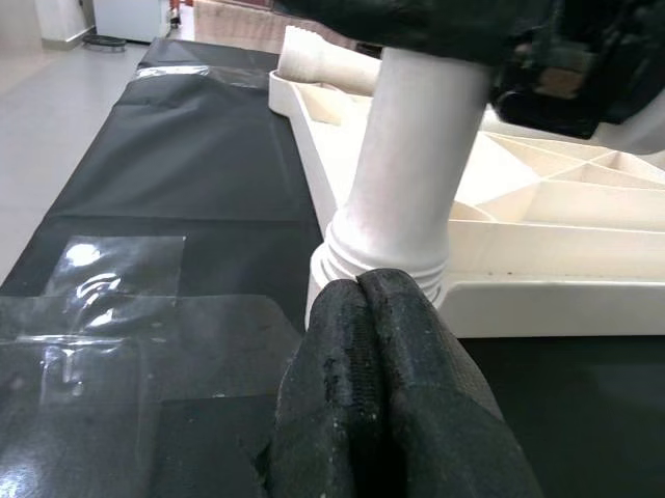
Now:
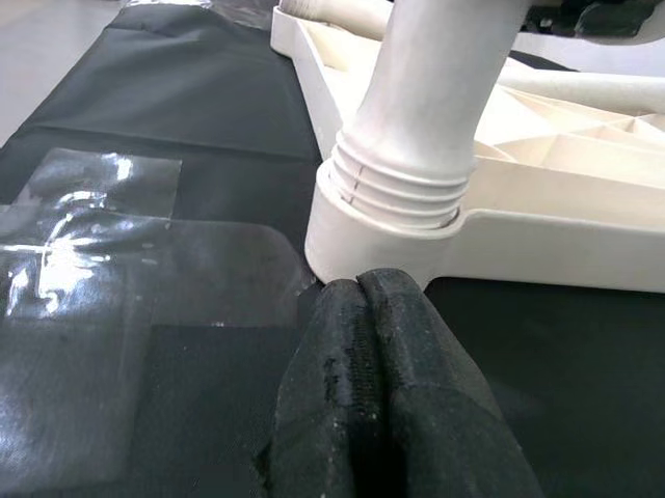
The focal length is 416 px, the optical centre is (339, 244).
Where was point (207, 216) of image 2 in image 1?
[208, 290]
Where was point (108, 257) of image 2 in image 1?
[123, 339]
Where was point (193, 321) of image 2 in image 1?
[198, 394]
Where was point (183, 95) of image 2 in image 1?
[185, 168]
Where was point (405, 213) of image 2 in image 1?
hidden
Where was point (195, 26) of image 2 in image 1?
[195, 94]
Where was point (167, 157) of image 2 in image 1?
[173, 234]
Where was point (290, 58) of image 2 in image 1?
[287, 118]
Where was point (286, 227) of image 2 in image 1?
[280, 296]
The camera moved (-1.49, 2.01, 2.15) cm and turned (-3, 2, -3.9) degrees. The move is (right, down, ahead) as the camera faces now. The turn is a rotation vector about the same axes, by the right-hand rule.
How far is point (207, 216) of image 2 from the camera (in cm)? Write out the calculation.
Same point in image 1: (208, 290)
Lens distortion: small
With the camera's turn undone = (208, 290) rotated by (3, -2, 3.9) degrees = (190, 259)
Shift in y = 259 - 216 = 43 px
Pixels from centre = 259 - 244 = 15 px
Depth = (focal length × move down - pixels from centre × move ahead) / shift = (416 × 2.01 - 15 × 2.15) / 43 = (836.16 - 32.25) / 43 = 803.91 / 43 = 18.7 cm
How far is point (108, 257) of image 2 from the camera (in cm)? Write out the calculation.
Same point in image 1: (123, 339)
Lens distortion: small
With the camera's turn undone = (123, 339) rotated by (3, -2, 3.9) degrees = (101, 302)
Shift in y = 302 - 257 = 45 px
Pixels from centre = 302 - 244 = 58 px
Depth = (focal length × move down - pixels from centre × move ahead) / shift = (416 × 2.01 - 58 × 2.15) / 45 = (836.16 - 124.7) / 45 = 711.46 / 45 = 15.8 cm
